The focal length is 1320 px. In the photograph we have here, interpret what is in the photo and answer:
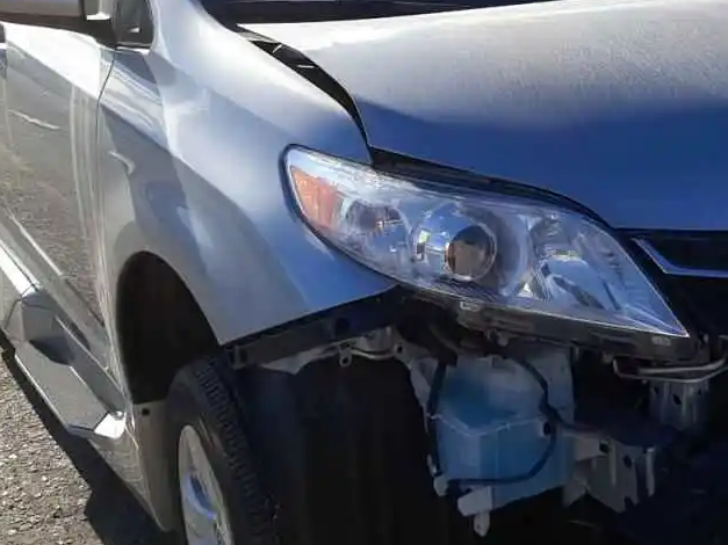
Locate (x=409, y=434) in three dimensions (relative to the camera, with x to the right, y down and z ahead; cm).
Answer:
(8, 27, 218)

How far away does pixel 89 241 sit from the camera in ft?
10.1

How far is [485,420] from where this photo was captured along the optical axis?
2.13 meters

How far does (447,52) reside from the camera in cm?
227

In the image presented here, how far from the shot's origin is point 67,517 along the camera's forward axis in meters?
3.83

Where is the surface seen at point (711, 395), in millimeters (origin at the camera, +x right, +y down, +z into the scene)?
(571, 205, 2135)

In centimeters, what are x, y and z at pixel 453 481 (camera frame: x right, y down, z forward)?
(15, 34, 216)

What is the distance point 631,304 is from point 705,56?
533 mm

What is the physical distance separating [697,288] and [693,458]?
0.88ft

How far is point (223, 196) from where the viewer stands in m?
2.31

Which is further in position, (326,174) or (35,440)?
(35,440)

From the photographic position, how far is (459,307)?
2041 mm

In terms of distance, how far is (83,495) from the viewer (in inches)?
156

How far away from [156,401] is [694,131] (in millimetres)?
1409

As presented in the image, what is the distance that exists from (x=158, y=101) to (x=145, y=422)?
2.39ft

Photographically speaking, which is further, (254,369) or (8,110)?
(8,110)

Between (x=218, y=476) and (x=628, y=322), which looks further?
(x=218, y=476)

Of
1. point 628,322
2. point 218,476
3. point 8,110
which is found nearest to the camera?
point 628,322

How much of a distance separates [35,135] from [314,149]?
5.10ft

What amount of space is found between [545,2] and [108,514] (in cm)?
200

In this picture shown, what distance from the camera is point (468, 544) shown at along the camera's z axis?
2246 mm

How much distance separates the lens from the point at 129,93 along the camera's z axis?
109 inches

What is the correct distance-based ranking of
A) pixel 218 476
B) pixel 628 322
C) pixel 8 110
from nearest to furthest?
pixel 628 322, pixel 218 476, pixel 8 110
